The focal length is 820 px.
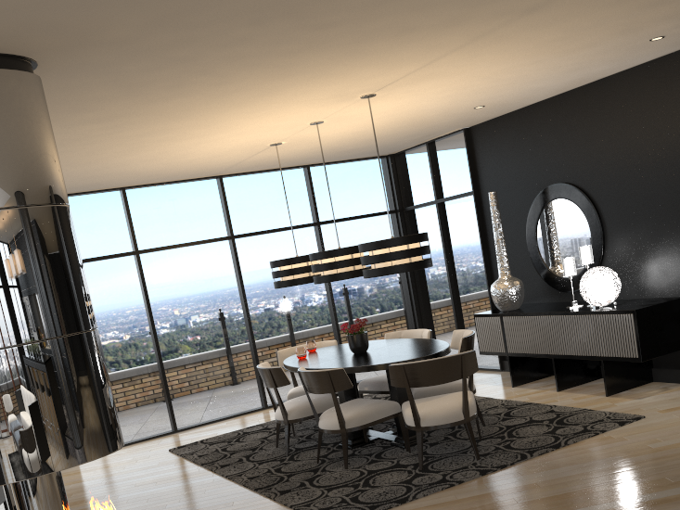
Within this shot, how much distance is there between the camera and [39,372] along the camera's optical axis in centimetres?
367

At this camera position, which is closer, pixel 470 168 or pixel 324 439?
pixel 324 439

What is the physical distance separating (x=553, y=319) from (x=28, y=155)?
5.10 meters

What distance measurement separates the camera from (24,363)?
364 cm

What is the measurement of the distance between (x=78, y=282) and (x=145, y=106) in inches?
69.4

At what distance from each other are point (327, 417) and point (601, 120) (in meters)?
3.66

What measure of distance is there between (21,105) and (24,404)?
1.33 meters

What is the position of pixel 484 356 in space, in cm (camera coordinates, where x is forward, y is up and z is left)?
(951, -118, -170)

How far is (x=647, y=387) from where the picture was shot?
23.3ft

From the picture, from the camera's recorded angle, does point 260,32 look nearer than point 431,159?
Yes

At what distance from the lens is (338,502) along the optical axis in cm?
530

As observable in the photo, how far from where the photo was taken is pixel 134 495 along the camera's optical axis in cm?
655

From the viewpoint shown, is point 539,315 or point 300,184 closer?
point 539,315

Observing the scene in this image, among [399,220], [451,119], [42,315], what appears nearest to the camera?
[42,315]

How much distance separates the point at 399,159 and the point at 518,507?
6.47 metres

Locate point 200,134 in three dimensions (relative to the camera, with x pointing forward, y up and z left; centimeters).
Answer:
(670, 93, 109)

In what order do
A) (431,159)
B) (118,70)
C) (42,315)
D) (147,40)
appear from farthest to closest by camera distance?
1. (431,159)
2. (118,70)
3. (147,40)
4. (42,315)

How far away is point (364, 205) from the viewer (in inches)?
409

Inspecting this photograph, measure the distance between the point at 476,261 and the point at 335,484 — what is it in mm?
4286

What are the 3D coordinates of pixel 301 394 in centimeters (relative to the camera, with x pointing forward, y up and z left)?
(766, -131, 37)

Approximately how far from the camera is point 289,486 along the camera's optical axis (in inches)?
233

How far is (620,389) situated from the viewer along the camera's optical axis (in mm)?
7076

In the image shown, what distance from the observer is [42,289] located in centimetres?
372
